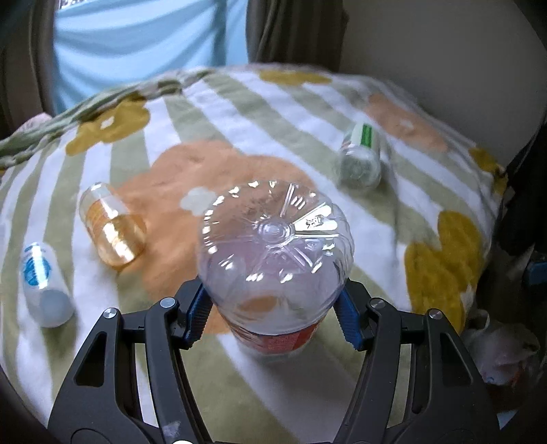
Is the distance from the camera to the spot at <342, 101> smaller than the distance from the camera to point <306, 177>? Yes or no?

No

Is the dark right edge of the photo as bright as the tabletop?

No, the right edge is much darker than the tabletop.

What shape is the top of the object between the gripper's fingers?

It looks round.

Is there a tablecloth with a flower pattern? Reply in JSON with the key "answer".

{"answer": "yes"}

